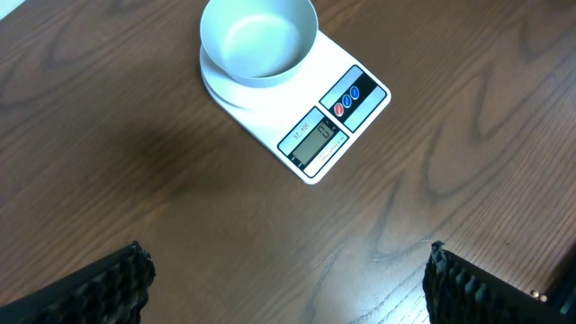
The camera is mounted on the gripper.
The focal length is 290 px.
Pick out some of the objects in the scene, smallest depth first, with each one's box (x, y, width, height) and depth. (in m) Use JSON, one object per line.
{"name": "white digital kitchen scale", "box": [200, 32, 191, 152], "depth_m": 0.340}
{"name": "white bowl", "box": [200, 0, 119, 87], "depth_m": 0.341}

